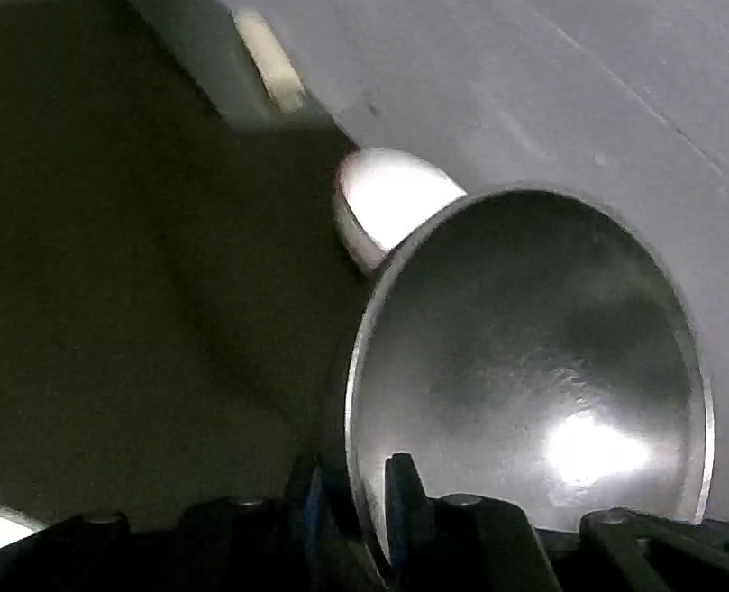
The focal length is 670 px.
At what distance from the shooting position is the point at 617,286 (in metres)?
0.197

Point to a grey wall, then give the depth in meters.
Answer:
(709, 5), 0.262 meters

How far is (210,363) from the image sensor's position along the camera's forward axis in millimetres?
296

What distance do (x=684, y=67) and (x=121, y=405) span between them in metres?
0.300

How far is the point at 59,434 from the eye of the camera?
24.5cm

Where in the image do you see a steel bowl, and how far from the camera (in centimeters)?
(529,357), 19.3 centimeters

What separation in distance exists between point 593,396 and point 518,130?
0.206 meters

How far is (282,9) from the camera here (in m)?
0.450

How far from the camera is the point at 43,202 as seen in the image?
31.6 centimetres

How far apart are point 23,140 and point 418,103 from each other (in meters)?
0.236

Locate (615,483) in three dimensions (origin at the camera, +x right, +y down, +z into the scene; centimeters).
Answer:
(7.6, 5.6, 18.8)

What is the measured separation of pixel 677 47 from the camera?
0.922 ft

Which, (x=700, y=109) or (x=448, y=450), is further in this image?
(x=700, y=109)

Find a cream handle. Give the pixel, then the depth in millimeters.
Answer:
[268, 59], 450 millimeters

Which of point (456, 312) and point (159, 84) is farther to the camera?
point (159, 84)

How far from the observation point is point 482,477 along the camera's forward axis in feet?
0.601

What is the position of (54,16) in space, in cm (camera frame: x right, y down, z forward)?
(-22.6, -20.6, 42.3)

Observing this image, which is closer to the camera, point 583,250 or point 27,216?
point 583,250

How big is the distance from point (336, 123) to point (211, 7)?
158 millimetres

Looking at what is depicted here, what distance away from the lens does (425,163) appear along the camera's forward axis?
15.94 inches
